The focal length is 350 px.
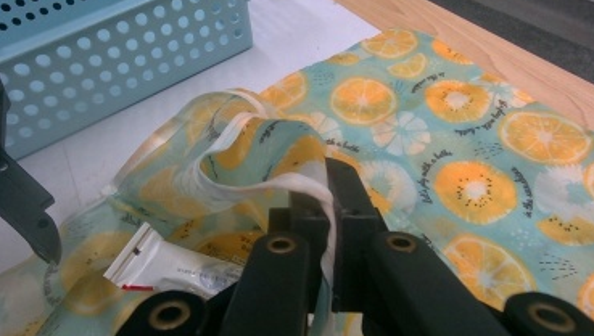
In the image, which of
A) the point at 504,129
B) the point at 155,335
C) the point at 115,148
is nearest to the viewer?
the point at 155,335

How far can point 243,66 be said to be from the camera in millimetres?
324

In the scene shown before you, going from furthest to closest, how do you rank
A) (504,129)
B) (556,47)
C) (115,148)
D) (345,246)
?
(556,47), (115,148), (504,129), (345,246)

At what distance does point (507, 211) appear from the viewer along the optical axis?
21.3cm

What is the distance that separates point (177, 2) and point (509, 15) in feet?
4.814

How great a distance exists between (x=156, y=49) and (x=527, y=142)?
0.283 metres

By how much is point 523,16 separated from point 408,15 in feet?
4.106

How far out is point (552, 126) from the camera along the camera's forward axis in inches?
9.46

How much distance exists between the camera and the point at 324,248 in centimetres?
8.3

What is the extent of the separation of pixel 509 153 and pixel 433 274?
0.208 metres

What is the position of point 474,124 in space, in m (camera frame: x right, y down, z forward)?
(0.126, -0.031, 0.251)

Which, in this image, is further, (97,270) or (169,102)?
(169,102)

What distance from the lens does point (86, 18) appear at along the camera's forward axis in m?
0.402

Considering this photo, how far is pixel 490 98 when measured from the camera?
26.1 centimetres

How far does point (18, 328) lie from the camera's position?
0.579 feet

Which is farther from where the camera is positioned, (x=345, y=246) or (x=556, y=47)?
(x=556, y=47)

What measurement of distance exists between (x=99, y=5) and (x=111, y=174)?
10.22 inches

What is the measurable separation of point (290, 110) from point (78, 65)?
16.2 cm

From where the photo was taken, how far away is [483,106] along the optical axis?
10.16 inches

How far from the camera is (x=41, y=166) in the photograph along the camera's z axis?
27.4 centimetres

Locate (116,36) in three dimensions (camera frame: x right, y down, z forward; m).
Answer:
(-0.135, -0.098, 0.256)

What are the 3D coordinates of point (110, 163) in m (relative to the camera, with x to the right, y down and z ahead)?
(-0.147, -0.004, 0.271)

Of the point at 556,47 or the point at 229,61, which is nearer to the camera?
the point at 229,61
